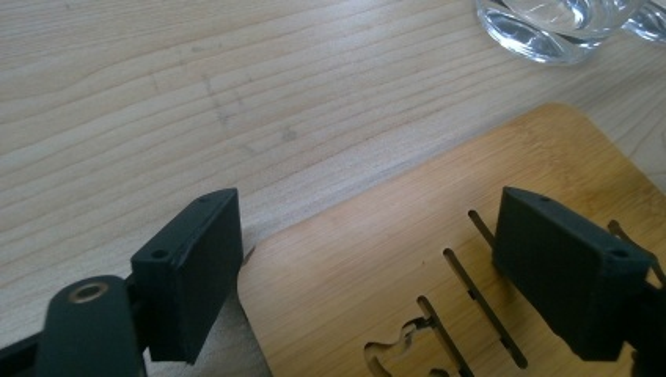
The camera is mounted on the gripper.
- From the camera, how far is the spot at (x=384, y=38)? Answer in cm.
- 15.6 cm
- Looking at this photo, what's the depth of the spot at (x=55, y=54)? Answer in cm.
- 13.4 cm
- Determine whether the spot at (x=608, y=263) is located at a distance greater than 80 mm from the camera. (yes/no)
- no
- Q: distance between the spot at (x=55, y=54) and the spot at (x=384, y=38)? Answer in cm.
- 13.6 cm
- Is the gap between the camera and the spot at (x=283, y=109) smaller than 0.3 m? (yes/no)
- yes
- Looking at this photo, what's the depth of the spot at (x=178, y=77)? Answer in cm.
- 13.5 cm
